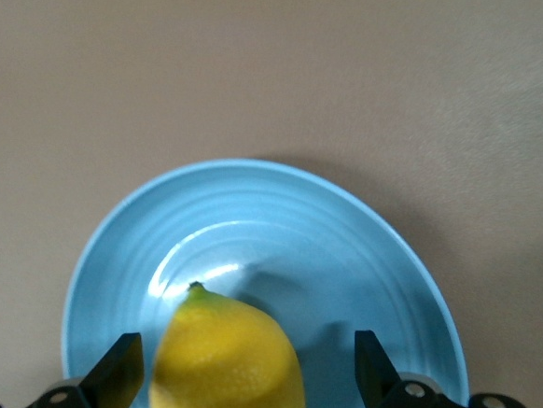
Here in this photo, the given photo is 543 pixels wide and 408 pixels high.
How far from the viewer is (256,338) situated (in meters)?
0.140

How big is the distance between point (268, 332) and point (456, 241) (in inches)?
3.68

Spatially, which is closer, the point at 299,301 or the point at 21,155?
the point at 299,301

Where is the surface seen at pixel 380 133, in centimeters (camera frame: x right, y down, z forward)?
(5.1, -3.3, 16.9)

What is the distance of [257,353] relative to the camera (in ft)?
0.446

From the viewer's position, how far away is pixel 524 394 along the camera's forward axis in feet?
0.513

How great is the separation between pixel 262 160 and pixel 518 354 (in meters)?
0.147

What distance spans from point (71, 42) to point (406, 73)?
0.636ft

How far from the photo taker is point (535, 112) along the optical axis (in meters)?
0.151

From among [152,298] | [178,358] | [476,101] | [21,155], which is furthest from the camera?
[21,155]

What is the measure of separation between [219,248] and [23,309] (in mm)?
154

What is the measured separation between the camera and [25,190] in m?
0.232

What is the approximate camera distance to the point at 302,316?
0.563 feet

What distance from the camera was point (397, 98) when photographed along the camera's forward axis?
16.6 centimetres

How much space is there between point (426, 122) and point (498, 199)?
46 millimetres

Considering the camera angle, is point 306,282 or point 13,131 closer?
point 306,282

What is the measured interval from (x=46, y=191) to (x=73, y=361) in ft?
0.344

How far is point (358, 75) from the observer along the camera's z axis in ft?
0.561

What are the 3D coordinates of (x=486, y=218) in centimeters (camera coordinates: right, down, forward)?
(9.5, 0.7, 15.8)

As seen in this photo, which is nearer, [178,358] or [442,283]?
[178,358]

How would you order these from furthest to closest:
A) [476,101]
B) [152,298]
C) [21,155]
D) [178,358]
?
[21,155]
[152,298]
[476,101]
[178,358]

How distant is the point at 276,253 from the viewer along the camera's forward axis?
17.4 centimetres

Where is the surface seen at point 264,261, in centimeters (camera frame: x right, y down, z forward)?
(-0.3, 2.8, 17.6)
